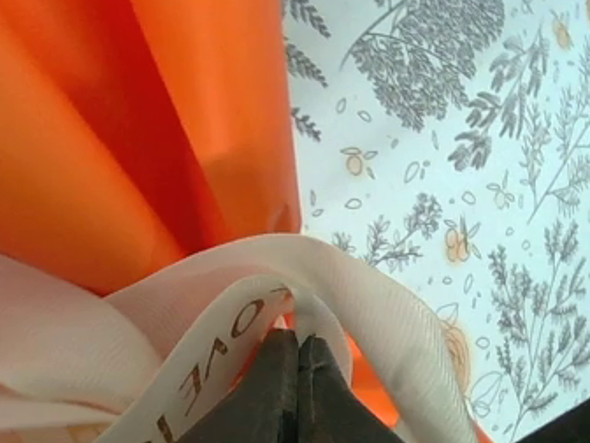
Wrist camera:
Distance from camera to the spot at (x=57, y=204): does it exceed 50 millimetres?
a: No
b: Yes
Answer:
b: Yes
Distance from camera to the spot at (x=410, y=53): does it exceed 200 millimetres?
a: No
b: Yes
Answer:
b: Yes
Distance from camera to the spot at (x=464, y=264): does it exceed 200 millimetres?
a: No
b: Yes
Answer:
b: Yes
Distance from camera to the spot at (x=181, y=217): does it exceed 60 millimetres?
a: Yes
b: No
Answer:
a: Yes
